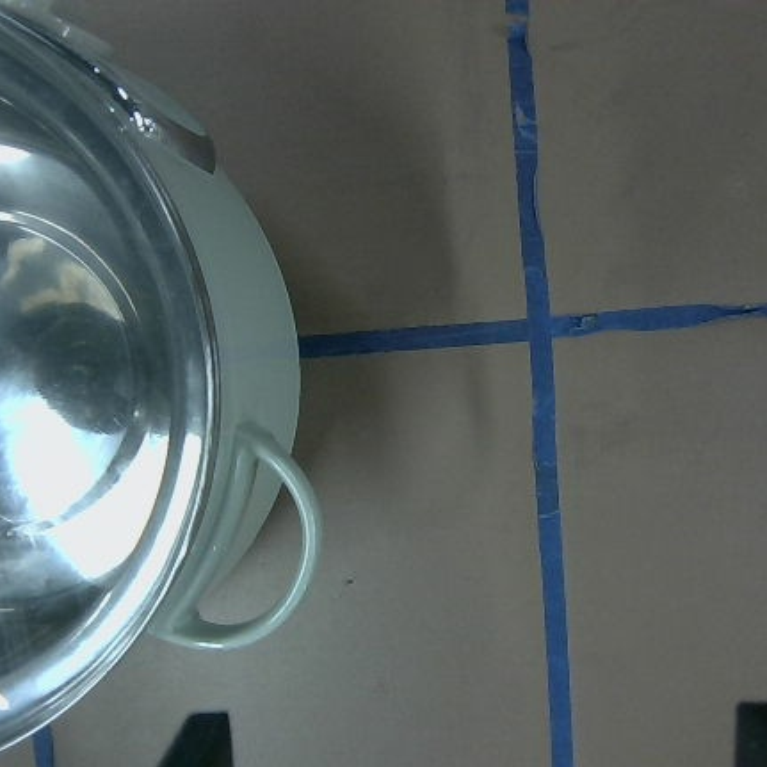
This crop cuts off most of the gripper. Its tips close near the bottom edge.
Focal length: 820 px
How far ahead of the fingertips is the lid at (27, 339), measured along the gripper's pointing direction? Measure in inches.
6.9in
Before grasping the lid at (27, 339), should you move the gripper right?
no
